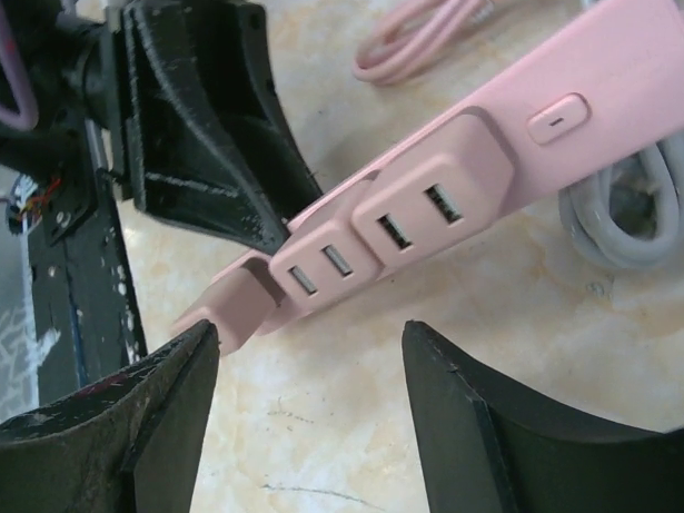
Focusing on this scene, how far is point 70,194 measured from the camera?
0.453 metres

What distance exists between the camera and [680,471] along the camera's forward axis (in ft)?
0.135

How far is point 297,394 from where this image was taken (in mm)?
272

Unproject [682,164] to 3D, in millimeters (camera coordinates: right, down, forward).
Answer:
(138, -37, 198)

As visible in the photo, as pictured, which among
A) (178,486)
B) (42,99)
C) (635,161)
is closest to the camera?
(178,486)

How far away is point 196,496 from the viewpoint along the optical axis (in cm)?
28.7

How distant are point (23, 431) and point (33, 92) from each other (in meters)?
0.271

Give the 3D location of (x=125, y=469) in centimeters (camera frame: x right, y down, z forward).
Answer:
(-3.5, 3.4, 7.5)

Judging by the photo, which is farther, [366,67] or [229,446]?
[366,67]

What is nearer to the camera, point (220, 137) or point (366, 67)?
point (220, 137)

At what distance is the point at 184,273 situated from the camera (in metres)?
0.352

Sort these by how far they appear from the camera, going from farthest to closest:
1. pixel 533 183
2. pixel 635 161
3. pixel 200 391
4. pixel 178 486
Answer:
1. pixel 635 161
2. pixel 533 183
3. pixel 200 391
4. pixel 178 486

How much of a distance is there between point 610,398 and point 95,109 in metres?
0.280

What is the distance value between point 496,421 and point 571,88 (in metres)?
0.113

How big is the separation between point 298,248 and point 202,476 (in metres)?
0.199

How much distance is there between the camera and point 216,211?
0.758 feet

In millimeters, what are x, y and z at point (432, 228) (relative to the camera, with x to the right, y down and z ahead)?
(26, -8, 140)

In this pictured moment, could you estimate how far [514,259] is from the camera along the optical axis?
233mm

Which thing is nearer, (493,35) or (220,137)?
(220,137)

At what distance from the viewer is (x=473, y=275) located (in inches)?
9.50

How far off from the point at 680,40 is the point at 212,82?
0.196 metres

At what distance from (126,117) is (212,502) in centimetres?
22.0

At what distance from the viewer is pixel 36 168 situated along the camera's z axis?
0.457m
